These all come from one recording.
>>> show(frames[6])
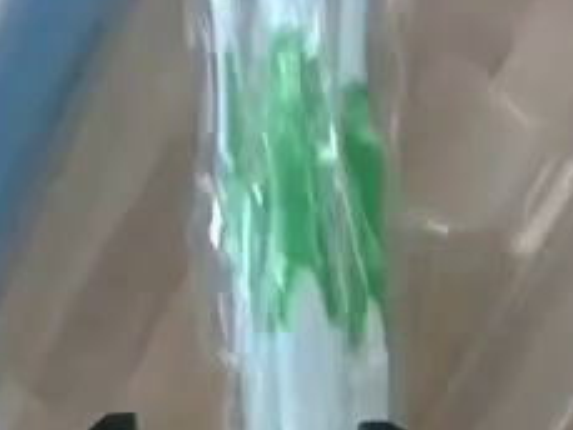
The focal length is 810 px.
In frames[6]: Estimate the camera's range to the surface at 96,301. That's 21.3 centimeters.
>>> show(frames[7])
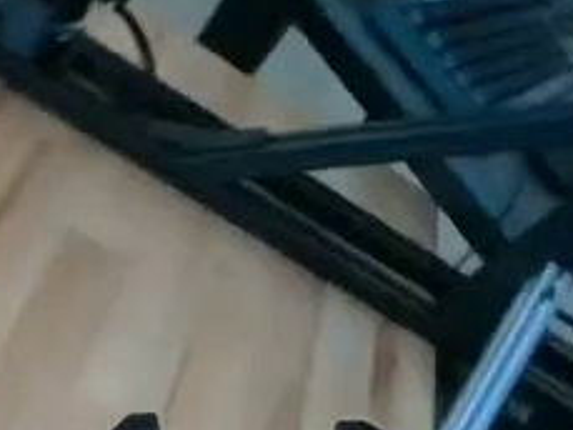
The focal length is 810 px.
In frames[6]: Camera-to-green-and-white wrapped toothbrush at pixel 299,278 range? 17.3 centimeters or so.
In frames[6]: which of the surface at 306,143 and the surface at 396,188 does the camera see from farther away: Farther: the surface at 396,188
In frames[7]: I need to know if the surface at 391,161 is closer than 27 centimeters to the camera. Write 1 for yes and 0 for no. 0
